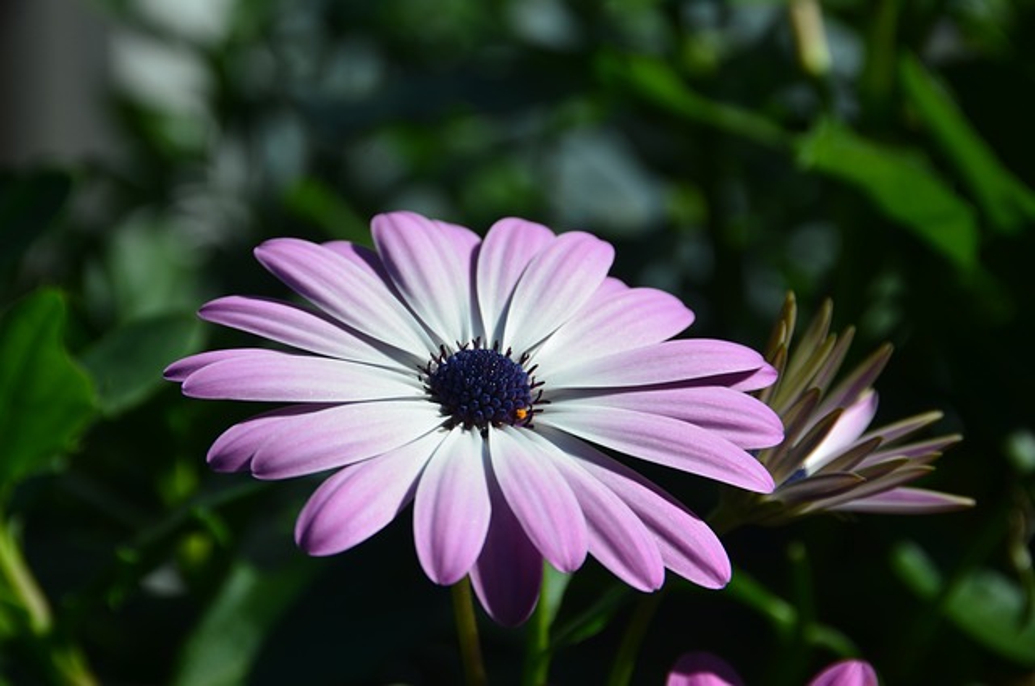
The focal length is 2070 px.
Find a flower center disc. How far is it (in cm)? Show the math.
Pixel: (481, 389)
Endpoints: (426, 371), (531, 403)
Size in the image = sqrt((531 - 426)^2 + (403 - 371)^2) = 110 px
Real size ≈ 1.1 cm
Depth = focal length * real size / size in the image = 2070 * 1.1 / 110 = 20.7 cm
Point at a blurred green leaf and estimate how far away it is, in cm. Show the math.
Pixel: (896, 188)
Endpoints: (812, 131), (977, 245)
Size in the image = sqrt((977 - 812)^2 + (245 - 131)^2) = 201 px
Real size ≈ 2.7 cm
Depth = focal length * real size / size in the image = 2070 * 2.7 / 201 = 27.8 cm
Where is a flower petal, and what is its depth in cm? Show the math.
Pixel: (296, 379)
Endpoints: (186, 379), (422, 389)
Size in the image = sqrt((422 - 186)^2 + (389 - 379)^2) = 236 px
Real size ≈ 2.2 cm
Depth = focal length * real size / size in the image = 2070 * 2.2 / 236 = 19.3 cm
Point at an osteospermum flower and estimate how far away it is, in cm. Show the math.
Pixel: (487, 406)
Endpoints: (177, 363), (768, 474)
Size in the image = sqrt((768 - 177)^2 + (474 - 363)^2) = 601 px
Real size ≈ 5.8 cm
Depth = focal length * real size / size in the image = 2070 * 5.8 / 601 = 20.0 cm
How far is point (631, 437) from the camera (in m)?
0.20
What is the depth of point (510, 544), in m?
0.18
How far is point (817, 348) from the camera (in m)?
0.20
